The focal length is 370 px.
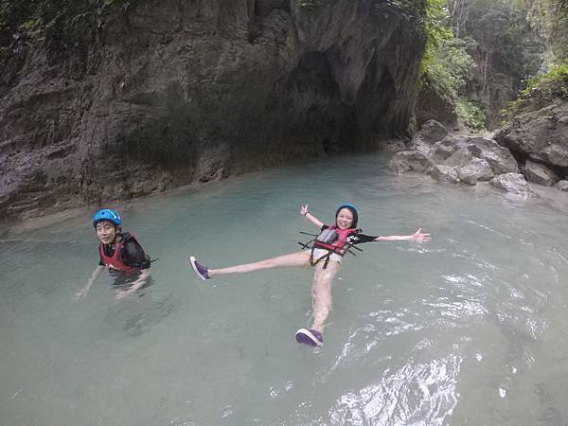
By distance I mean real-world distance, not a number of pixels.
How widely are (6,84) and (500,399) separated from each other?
9.76 metres

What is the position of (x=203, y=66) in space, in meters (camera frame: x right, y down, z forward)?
(-1.99, -3.60, 9.11)

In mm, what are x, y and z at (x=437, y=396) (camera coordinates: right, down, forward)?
(1100, 1310, 2650)

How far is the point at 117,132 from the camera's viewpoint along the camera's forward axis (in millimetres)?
8234

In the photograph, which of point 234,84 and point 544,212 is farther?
point 234,84

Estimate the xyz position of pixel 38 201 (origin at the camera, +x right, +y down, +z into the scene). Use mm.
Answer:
(-4830, -233, 7285)

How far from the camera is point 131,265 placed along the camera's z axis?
156 inches

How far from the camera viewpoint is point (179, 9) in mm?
8430

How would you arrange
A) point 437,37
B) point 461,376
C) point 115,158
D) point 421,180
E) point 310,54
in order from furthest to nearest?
point 437,37, point 310,54, point 421,180, point 115,158, point 461,376

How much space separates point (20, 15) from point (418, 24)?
12689 millimetres

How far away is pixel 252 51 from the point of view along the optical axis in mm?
9883

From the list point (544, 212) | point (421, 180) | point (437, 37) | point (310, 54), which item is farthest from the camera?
point (437, 37)

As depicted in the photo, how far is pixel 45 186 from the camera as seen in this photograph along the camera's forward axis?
24.4 feet

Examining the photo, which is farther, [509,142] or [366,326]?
[509,142]

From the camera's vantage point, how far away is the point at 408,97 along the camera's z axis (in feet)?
56.4

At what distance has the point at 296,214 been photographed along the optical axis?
6.98 meters

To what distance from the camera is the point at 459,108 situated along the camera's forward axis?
24062 millimetres

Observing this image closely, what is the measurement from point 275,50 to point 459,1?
24316 millimetres

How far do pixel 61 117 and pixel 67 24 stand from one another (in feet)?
6.56

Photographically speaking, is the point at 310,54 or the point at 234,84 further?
the point at 310,54

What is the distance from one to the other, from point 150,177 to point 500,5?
29.6 meters

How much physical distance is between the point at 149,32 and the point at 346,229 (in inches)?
273

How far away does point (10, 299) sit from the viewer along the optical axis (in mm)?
4176
